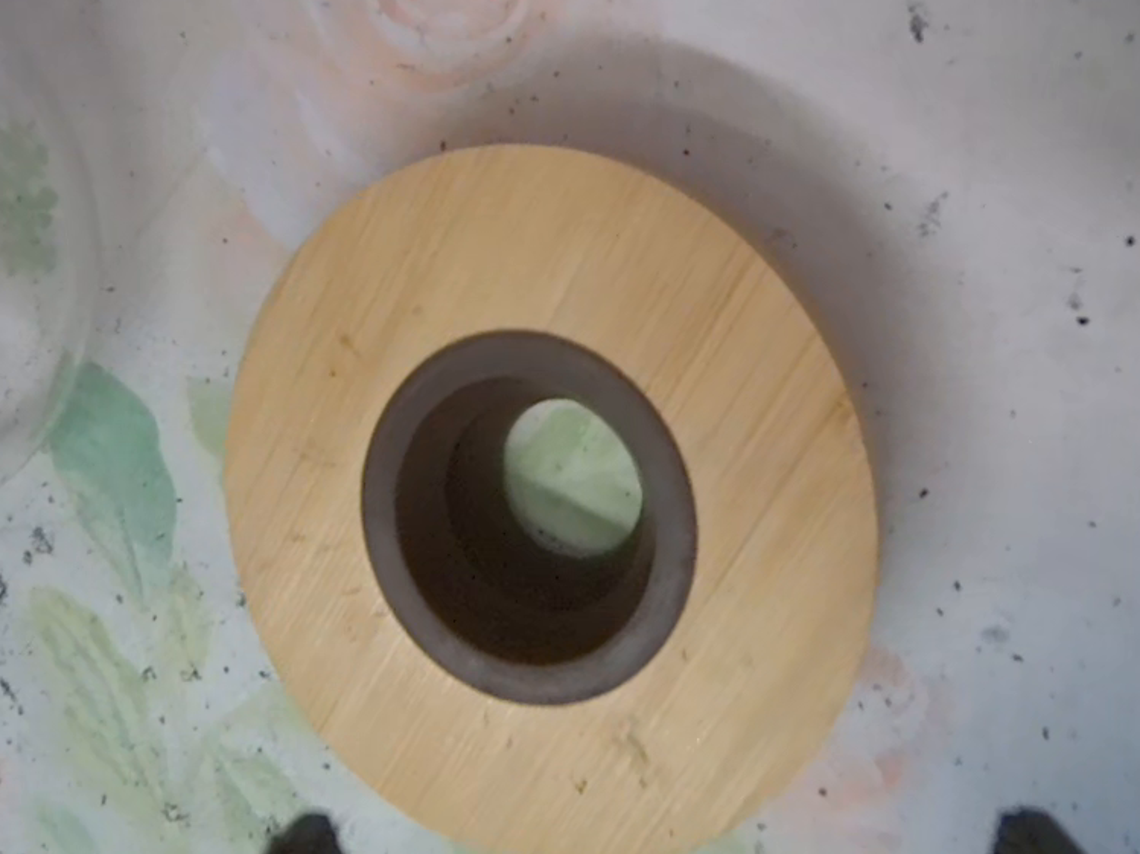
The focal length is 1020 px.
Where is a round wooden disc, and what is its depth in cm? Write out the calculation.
Pixel: (499, 242)
Endpoints: (388, 180), (716, 835)
Size in the image = sqrt((716 - 388)**2 + (835 - 180)**2) = 733 px
True size ~ 11.8 cm
Depth = focal length * true size / size in the image = 1020 * 11.8 / 733 = 16.4 cm
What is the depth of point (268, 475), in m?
0.19
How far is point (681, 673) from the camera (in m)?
0.17
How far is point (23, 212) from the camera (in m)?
0.23
